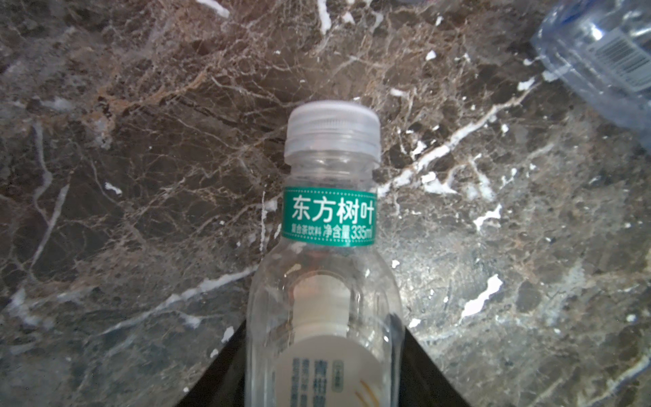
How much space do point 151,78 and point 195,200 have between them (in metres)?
0.066

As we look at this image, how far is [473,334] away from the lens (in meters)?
0.133

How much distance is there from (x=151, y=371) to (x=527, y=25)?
0.283 meters

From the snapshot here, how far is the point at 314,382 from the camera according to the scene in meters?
0.067

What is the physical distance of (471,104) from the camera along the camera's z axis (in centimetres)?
13.5

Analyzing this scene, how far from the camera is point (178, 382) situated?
12.3 cm

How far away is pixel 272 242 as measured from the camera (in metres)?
0.127

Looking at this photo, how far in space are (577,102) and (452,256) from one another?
11.7 centimetres

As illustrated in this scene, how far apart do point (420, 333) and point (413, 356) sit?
0.240ft

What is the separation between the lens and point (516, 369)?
0.134 m

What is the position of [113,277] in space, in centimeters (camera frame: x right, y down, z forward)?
(-11.0, 4.1, 12.2)

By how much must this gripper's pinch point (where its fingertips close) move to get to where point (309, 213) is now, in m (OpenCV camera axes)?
(-0.003, -0.045, -0.012)

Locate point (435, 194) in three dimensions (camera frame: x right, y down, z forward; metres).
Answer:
(0.067, -0.001, 0.133)

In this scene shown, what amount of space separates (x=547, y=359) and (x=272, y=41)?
23.6 centimetres

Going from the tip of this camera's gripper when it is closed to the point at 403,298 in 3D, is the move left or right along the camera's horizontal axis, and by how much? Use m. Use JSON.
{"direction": "right", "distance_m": 0.049}

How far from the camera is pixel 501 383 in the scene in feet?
0.439

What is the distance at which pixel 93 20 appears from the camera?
123 millimetres

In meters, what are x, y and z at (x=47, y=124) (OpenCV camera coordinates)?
(-0.144, -0.035, 0.121)

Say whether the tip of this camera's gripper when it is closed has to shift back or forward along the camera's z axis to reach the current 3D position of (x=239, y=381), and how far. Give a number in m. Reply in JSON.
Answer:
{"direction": "back", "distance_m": 0.024}

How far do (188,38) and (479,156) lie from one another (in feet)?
0.580

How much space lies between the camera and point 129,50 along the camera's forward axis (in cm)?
12.4

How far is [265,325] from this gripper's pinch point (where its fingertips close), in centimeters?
2.9
